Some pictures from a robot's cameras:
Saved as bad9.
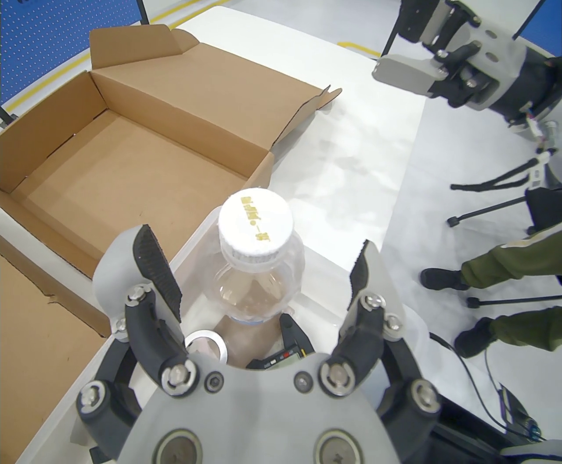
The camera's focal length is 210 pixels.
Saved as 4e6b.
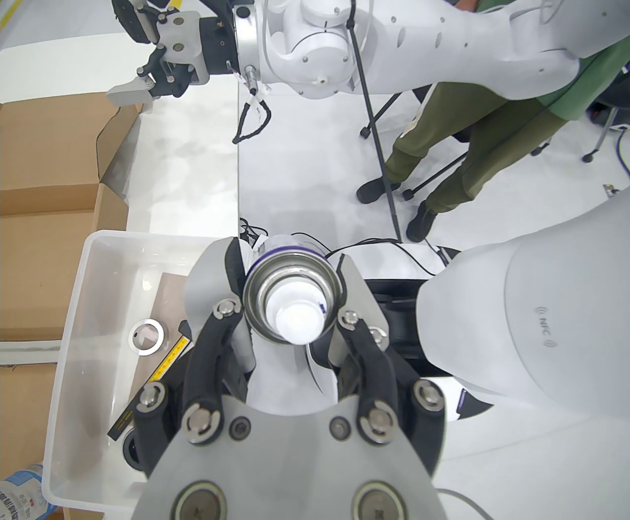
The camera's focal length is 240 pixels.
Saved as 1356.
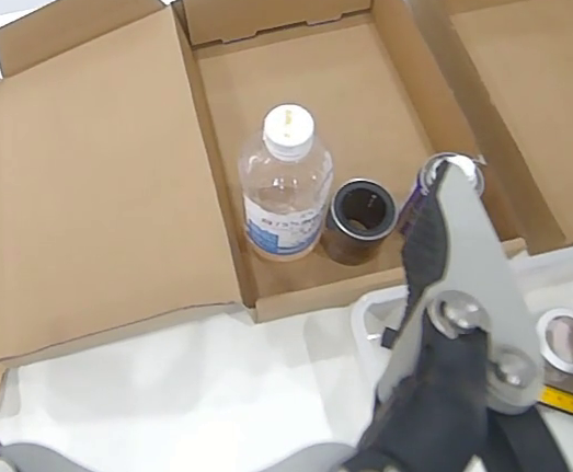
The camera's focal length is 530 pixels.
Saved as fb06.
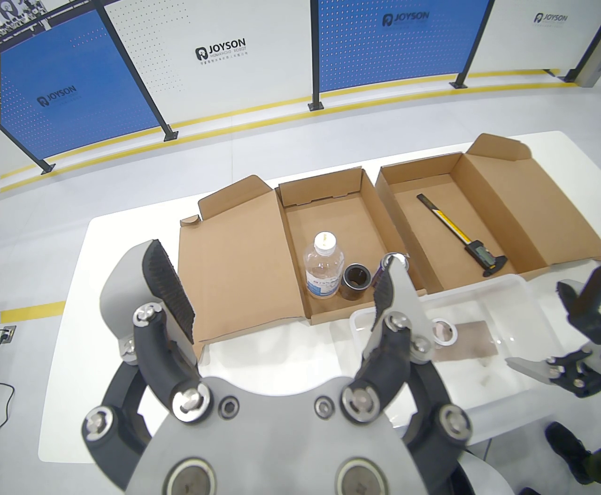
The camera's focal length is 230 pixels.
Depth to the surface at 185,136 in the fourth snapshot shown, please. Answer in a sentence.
The camera's distance to the surface at 185,136 in the fourth snapshot shown comes out to 2.205 m.
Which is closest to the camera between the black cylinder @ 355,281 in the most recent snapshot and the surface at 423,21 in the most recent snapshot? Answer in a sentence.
Looking at the black cylinder @ 355,281 in the most recent snapshot and the surface at 423,21 in the most recent snapshot, what sits nearer the lens is the black cylinder @ 355,281 in the most recent snapshot.
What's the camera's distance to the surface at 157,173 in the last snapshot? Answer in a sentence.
The camera sees the surface at 157,173 in the last snapshot at a depth of 1.970 m.
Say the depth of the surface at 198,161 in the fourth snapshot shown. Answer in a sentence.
The camera sees the surface at 198,161 in the fourth snapshot shown at a depth of 1.984 m.
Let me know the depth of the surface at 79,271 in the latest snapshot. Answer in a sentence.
The z-distance from the camera to the surface at 79,271 in the latest snapshot is 0.569 m.
